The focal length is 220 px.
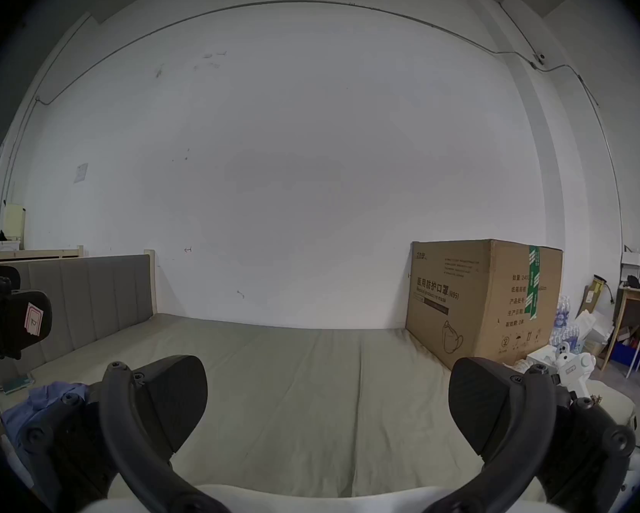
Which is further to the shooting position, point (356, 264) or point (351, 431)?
point (356, 264)

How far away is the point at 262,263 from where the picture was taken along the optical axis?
110.5 cm

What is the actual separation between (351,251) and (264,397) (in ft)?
2.611

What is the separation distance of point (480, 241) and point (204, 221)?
1.279m

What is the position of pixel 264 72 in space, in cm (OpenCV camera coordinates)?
(-37.1, -118.5, 104.8)

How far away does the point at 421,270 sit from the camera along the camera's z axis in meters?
1.019

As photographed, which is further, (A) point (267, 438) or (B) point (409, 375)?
(B) point (409, 375)

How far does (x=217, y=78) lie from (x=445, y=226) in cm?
176.9

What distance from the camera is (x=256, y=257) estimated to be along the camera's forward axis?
1.103 m

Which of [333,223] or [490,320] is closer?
[490,320]

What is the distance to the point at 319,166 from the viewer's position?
1086 mm

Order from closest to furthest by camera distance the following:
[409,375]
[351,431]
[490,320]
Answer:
[351,431], [490,320], [409,375]

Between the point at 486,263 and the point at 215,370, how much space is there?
37.48 inches

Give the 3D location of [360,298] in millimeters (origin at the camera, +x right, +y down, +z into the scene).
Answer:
(213, 225, 1126)

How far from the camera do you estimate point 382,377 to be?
649 mm

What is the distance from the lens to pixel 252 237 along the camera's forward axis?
1098mm

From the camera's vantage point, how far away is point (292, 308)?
1.119m

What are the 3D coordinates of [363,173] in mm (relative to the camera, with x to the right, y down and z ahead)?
(230, -441, 1093)

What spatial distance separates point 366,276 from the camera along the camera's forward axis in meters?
1.122

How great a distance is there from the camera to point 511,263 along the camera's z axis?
20.97 inches

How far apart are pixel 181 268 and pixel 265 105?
1.066m

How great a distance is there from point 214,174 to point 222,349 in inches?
35.60

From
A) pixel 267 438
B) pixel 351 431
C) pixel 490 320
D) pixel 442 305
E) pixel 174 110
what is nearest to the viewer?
pixel 267 438
